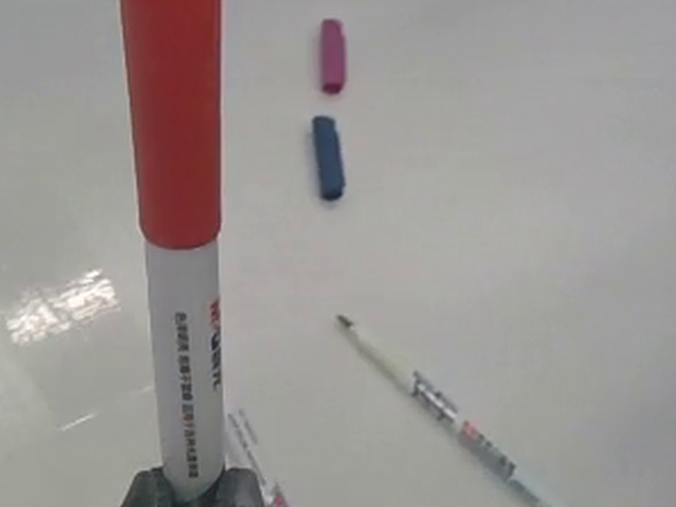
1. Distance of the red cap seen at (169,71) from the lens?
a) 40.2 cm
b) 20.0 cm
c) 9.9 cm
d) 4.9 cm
c)
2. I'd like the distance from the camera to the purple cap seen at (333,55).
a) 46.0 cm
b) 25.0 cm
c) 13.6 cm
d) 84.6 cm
a)
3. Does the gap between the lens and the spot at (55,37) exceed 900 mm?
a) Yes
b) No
b)
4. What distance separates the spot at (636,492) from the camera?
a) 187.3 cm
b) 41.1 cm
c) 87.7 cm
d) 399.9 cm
b)
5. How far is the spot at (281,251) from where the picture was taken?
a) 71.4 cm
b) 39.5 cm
b)
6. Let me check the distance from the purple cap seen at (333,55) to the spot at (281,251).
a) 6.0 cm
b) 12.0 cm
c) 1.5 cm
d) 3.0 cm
b)
